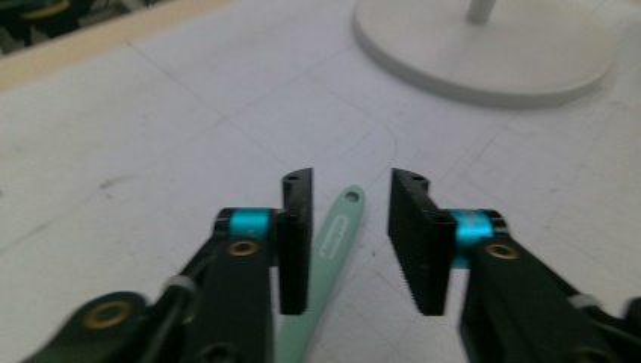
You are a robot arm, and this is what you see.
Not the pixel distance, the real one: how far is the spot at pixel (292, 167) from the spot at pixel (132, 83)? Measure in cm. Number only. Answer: 14.0
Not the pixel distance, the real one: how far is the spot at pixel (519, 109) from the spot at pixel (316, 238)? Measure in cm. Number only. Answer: 17.2
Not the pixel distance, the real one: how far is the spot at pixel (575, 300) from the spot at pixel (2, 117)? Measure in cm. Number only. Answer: 29.7
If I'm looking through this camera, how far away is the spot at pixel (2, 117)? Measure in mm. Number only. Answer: 208
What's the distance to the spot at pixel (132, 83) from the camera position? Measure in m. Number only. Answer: 0.232
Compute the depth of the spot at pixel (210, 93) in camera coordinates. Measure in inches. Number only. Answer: 8.9
